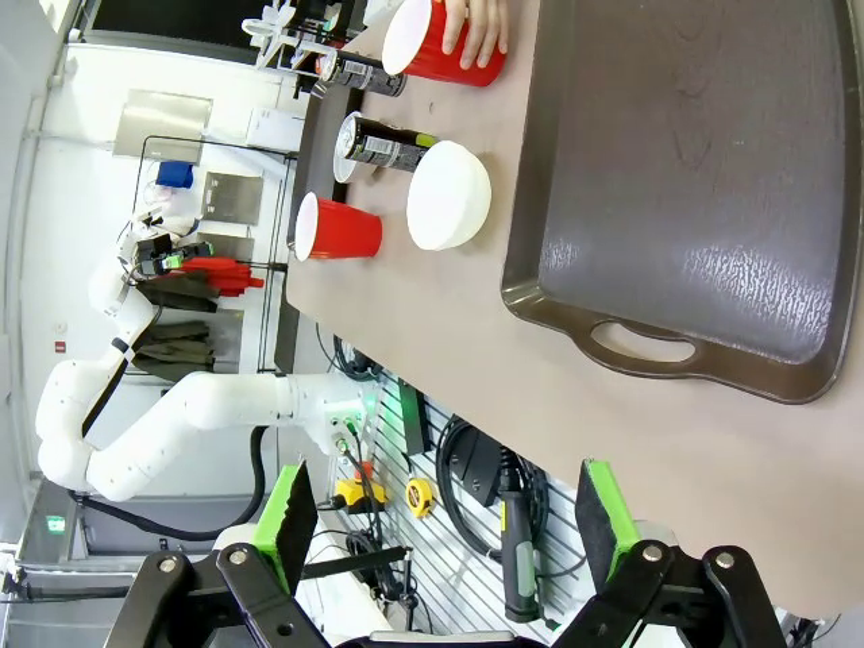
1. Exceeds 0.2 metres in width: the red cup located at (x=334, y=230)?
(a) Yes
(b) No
(b)
